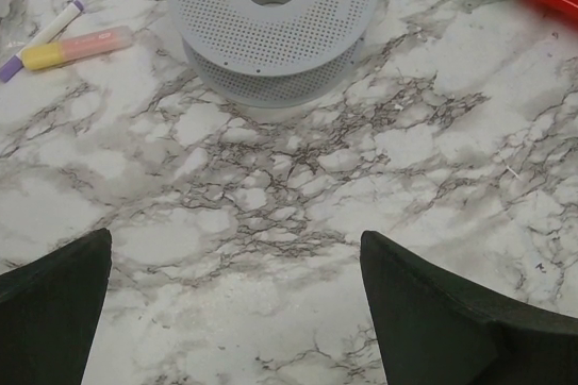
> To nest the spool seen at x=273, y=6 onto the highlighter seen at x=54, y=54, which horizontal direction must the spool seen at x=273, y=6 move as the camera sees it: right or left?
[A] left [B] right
[A] left
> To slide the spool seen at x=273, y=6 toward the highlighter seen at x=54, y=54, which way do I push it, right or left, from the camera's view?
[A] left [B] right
[A] left
